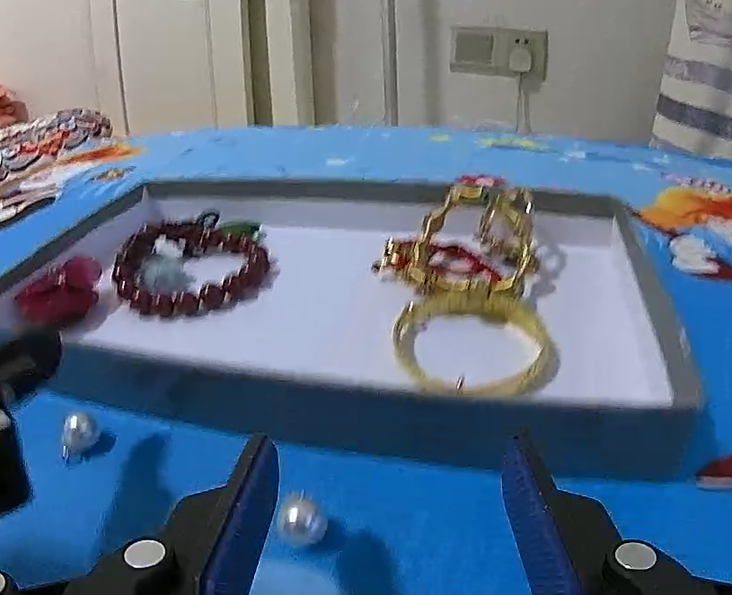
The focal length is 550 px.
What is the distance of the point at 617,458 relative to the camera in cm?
14.6

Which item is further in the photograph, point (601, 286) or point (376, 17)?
point (376, 17)

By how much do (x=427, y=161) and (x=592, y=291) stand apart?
23.4 cm

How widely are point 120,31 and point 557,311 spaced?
1.16 meters

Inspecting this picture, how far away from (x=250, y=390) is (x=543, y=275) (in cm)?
16.1

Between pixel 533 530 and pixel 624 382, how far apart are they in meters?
0.12

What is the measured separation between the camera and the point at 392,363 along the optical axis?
8.19 inches

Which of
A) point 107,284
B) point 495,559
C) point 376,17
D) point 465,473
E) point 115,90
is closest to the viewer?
point 495,559

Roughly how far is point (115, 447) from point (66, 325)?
9.7 cm

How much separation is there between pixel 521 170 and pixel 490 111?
601 mm

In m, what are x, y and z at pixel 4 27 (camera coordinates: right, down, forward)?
(-0.935, -0.698, 1.077)

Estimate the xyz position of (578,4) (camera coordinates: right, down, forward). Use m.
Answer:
(0.367, -0.520, 0.826)

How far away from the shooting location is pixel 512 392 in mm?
184

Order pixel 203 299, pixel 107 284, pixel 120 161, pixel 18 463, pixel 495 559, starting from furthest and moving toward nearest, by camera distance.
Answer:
pixel 120 161 → pixel 107 284 → pixel 203 299 → pixel 495 559 → pixel 18 463

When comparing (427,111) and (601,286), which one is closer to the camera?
(601,286)

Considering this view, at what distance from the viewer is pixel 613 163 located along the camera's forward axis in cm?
44.5

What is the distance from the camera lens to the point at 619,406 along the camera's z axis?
135 mm

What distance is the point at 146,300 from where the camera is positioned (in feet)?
0.80

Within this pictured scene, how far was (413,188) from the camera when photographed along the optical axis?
29.8 cm

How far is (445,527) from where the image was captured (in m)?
0.14

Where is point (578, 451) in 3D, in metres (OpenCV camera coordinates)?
(0.061, 0.044, 0.147)

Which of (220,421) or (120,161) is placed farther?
(120,161)

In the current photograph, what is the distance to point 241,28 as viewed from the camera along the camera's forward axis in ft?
3.13
